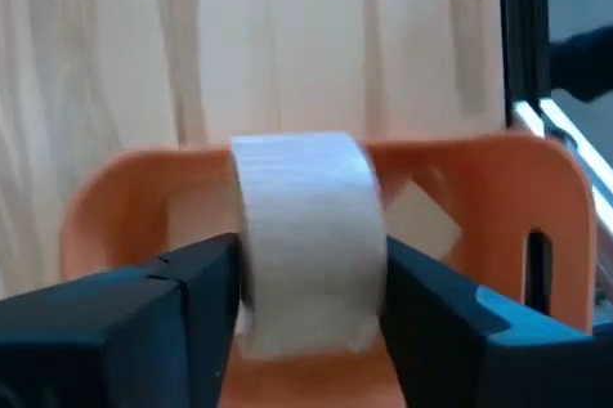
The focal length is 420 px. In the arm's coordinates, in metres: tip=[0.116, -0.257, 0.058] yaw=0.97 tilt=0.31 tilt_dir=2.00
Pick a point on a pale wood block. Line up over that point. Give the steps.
Pale wood block: at (308, 204)
Where the gripper would land: (304, 253)
Offset right in the picture ≈ -0.005 m
Offset up in the picture ≈ 0.017 m
Picture right, in the arm's axes = (cos(yaw), sin(yaw)) = (cos(0.97), sin(0.97)) = (0.565, 0.825)
Picture up, in the arm's axes = (-sin(yaw), cos(yaw)) = (-0.825, 0.565)
Move = offset right * picture right + offset up * picture up = -0.005 * (0.565, 0.825) + 0.017 * (-0.825, 0.565) = (-0.017, 0.005) m
New position = tip + move = (0.116, -0.257) + (-0.017, 0.005) = (0.099, -0.252) m
Distance to move = sqrt((-0.017)^2 + 0.005^2) = 0.018 m
Lined up already (within 0.02 m)? 0.018 < 0.02, so yes
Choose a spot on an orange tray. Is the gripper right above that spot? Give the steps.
Orange tray: at (520, 189)
Where the gripper would land: (304, 253)
Offset right in the picture ≈ 0.082 m
Offset up in the picture ≈ 0.013 m
Picture right, in the arm's axes = (cos(yaw), sin(yaw)) = (cos(0.97), sin(0.97)) = (0.565, 0.825)
Picture up, in the arm's axes = (-sin(yaw), cos(yaw)) = (-0.825, 0.565)
Move = offset right * picture right + offset up * picture up = 0.082 * (0.565, 0.825) + 0.013 * (-0.825, 0.565) = (0.036, 0.075) m
New position = tip + move = (0.116, -0.257) + (0.036, 0.075) = (0.152, -0.182) m
Distance to move = sqrt(0.036^2 + 0.075^2) = 0.083 m
Lined up (within 0.02 m)? 0.083 >= 0.02, so no
